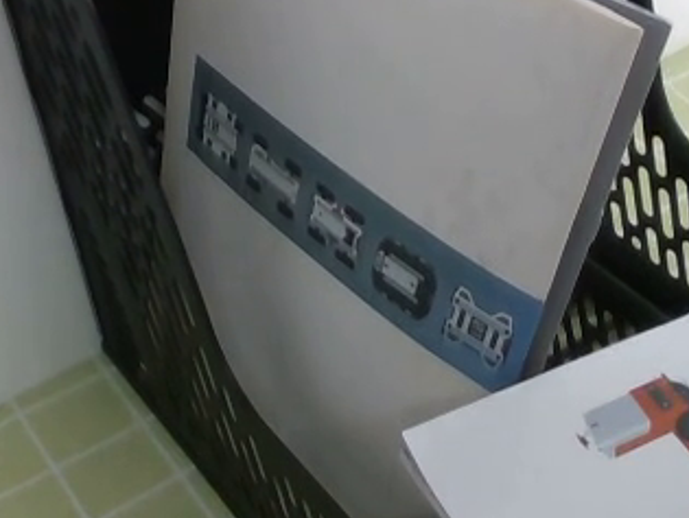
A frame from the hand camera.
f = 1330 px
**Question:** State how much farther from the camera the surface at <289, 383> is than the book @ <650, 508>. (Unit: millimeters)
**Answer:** 142

